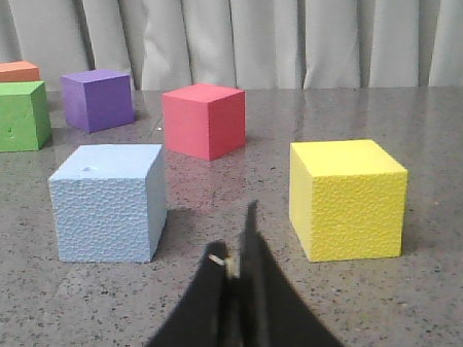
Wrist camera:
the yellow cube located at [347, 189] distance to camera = 31 centimetres
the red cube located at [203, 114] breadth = 8 centimetres
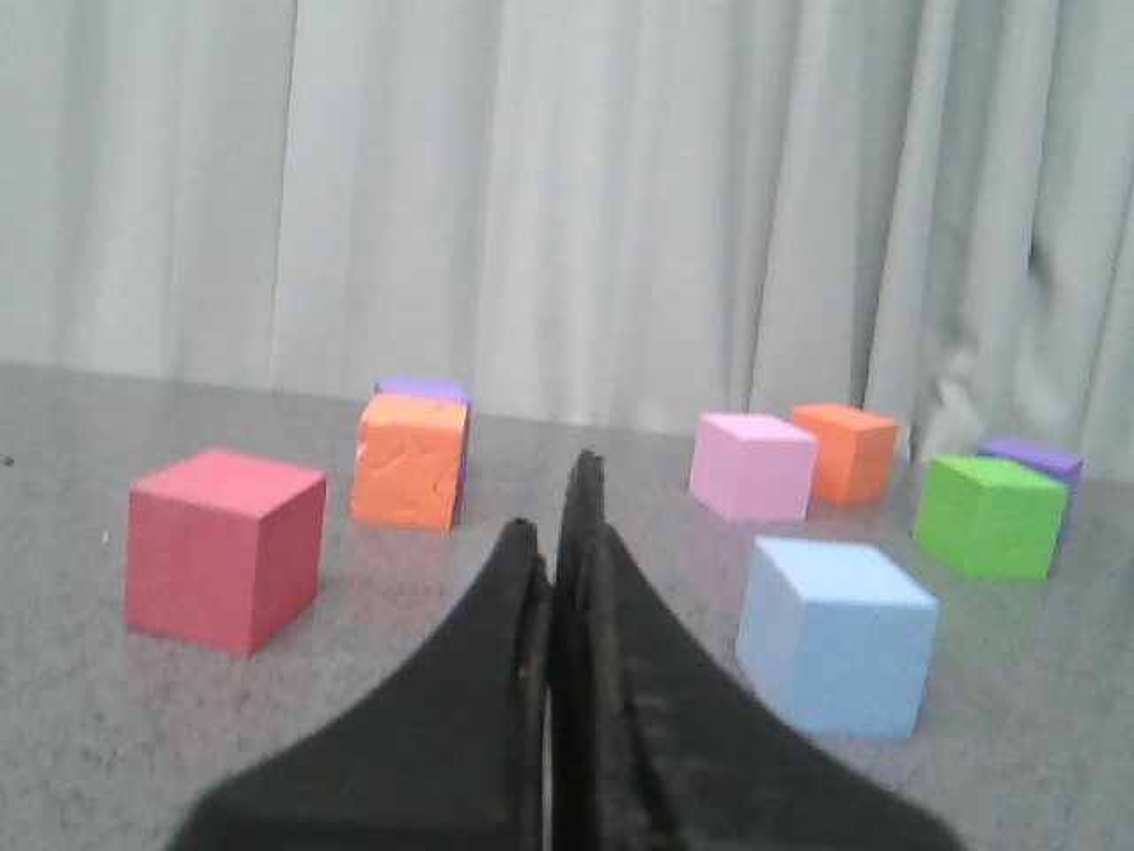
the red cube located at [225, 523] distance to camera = 35 centimetres
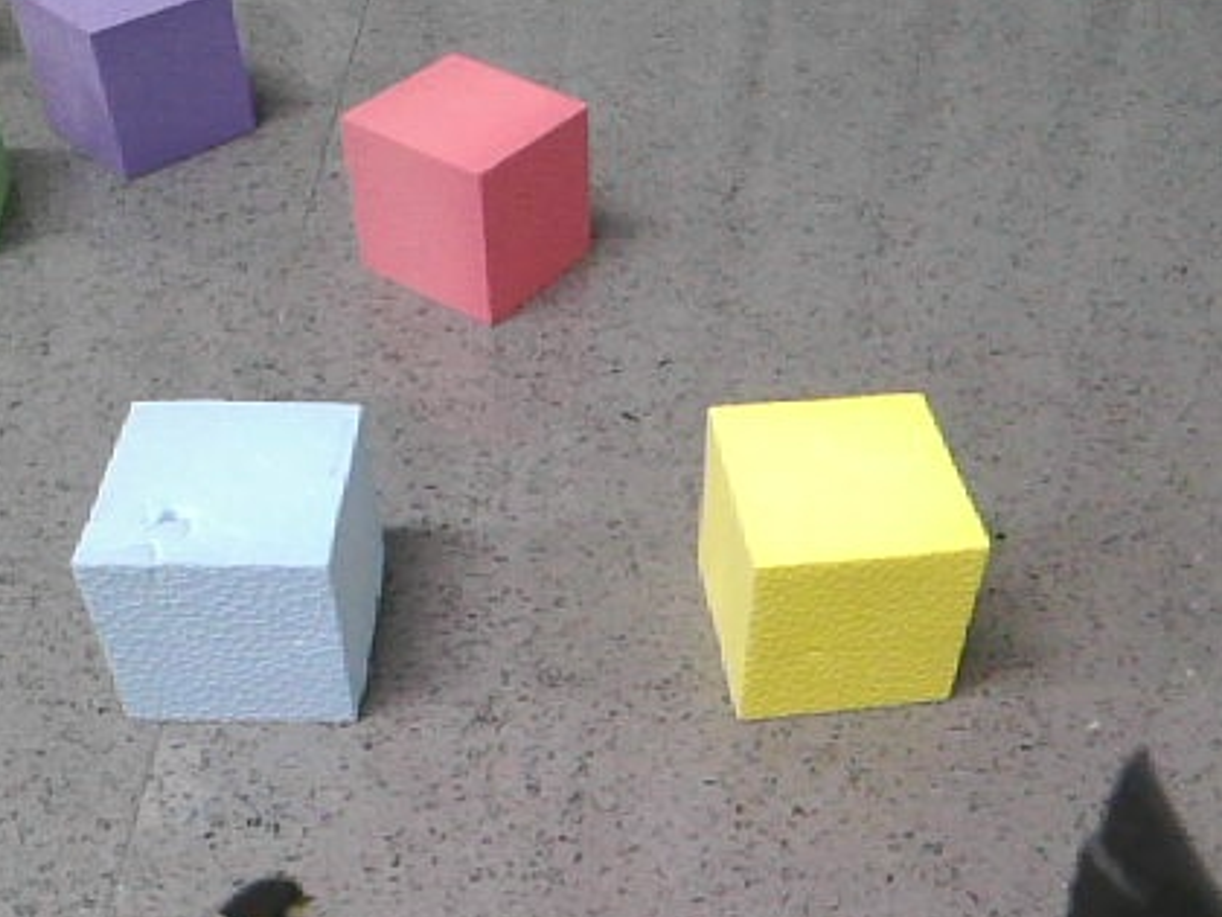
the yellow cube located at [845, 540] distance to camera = 35 centimetres
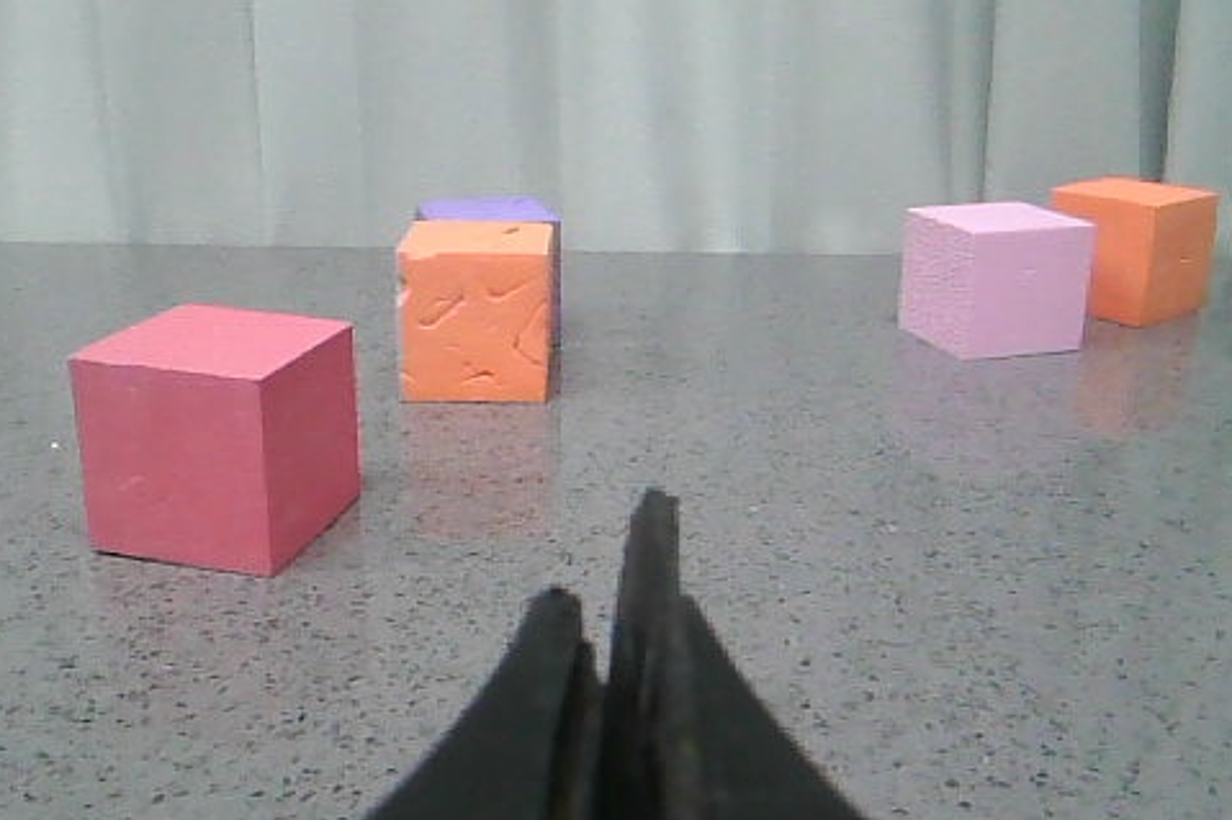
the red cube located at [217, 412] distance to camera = 35 centimetres
